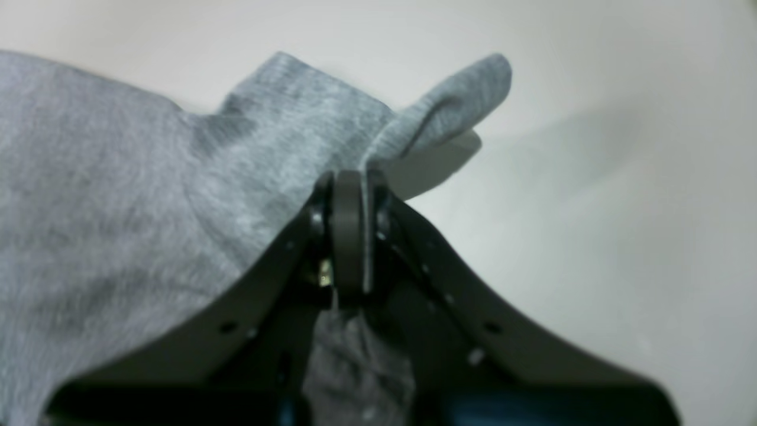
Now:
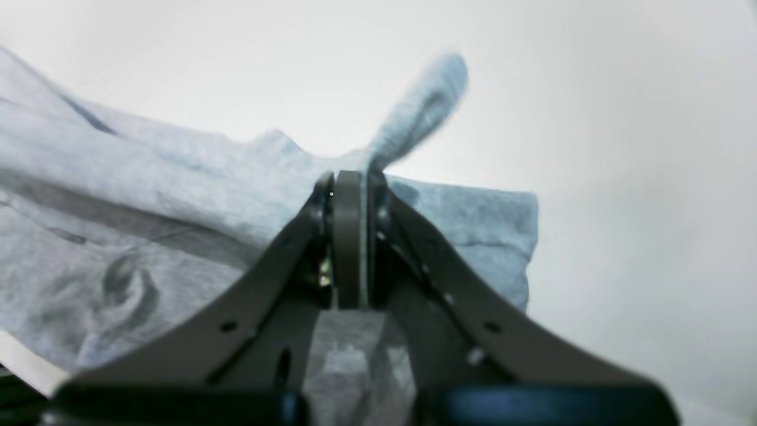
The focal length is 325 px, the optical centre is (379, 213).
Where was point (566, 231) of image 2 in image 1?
out of view
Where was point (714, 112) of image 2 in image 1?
out of view
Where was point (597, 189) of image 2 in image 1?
out of view
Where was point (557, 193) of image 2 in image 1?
out of view
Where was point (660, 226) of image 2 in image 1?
out of view
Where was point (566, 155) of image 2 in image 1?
out of view
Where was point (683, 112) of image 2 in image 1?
out of view
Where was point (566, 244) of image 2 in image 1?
out of view
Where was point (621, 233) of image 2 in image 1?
out of view
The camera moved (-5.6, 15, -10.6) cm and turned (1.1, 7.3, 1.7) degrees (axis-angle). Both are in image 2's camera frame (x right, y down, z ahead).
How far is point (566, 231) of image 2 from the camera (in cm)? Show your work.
In image 1: out of view, so can't triangulate
Depth by eye ≈ 22.9 cm
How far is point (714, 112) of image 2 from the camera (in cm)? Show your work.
In image 1: out of view, so can't triangulate
Depth by eye ≈ 25.6 cm
